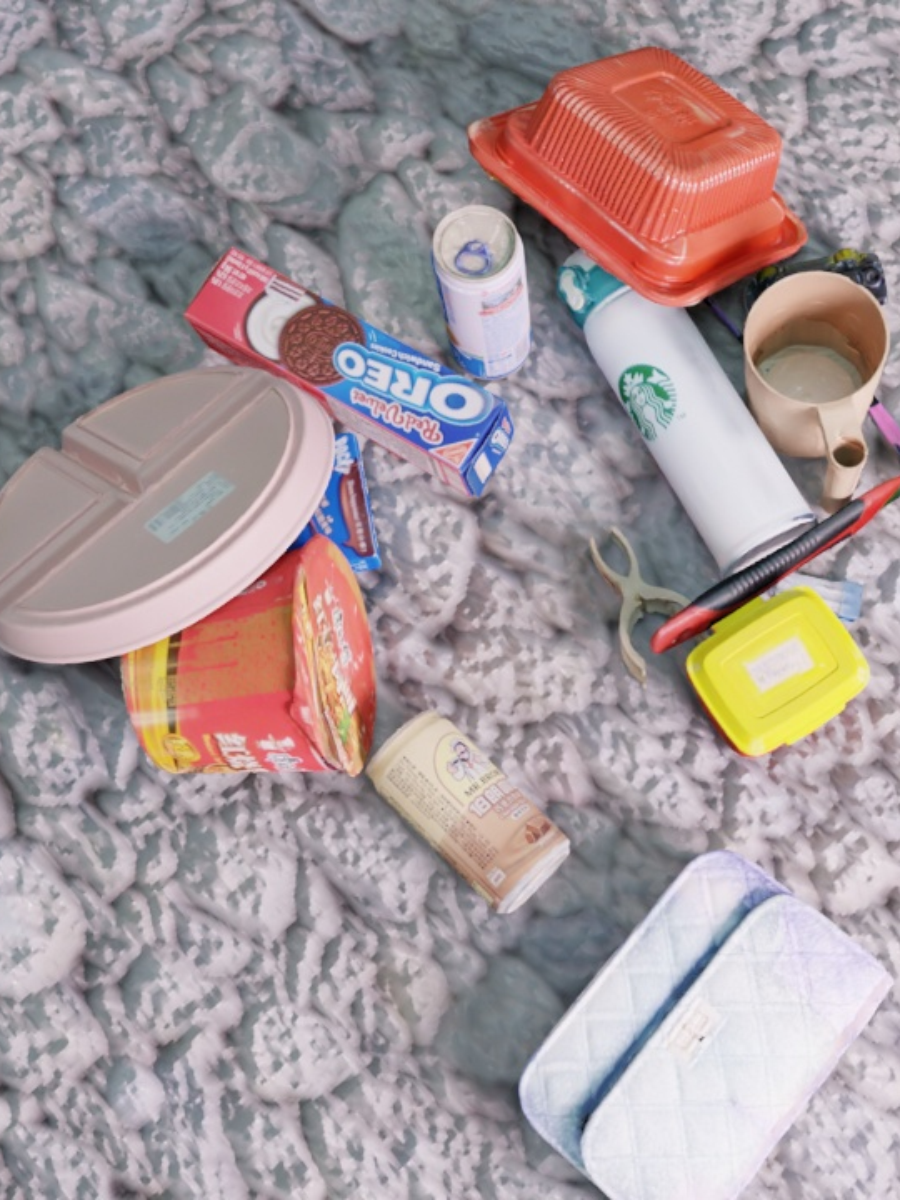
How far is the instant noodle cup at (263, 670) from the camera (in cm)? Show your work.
Opposite edges: (121, 658), (374, 658)
Physical size parallel to the image plane ≈ 14.4 cm
Apparent size = 374 − 121 = 253 px
Focal length ≈ 1530 px
Distance from the camera = focal length × physical size ÷ apparent size = 1530 × 14.4 ÷ 253 = 87.1 cm
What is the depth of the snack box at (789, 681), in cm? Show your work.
Opposite edges: (708, 714), (845, 625)
Physical size parallel to the image plane ≈ 9.5 cm
Apparent size = √((845 − 708)² + (714 − 625)²) = 163 px
Distance from the camera = focal length × physical size ÷ apparent size = 1530 × 9.5 ÷ 163 = 89.2 cm
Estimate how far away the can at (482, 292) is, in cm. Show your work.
Opposite edges: (474, 204), (490, 380)
Physical size parallel to the image plane ≈ 10.7 cm
Apparent size = √((490 − 474)² + (380 − 204)²) = 177 px
Distance from the camera = focal length × physical size ÷ apparent size = 1530 × 10.7 ÷ 177 = 92.5 cm
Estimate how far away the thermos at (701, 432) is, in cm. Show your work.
Opposite edges: (579, 252), (762, 557)
Physical size parallel to the image plane ≈ 22.0 cm
Apparent size = √((762 − 579)² + (557 − 252)²) = 356 px
Distance from the camera = focal length × physical size ÷ apparent size = 1530 × 22.0 ÷ 356 = 94.6 cm
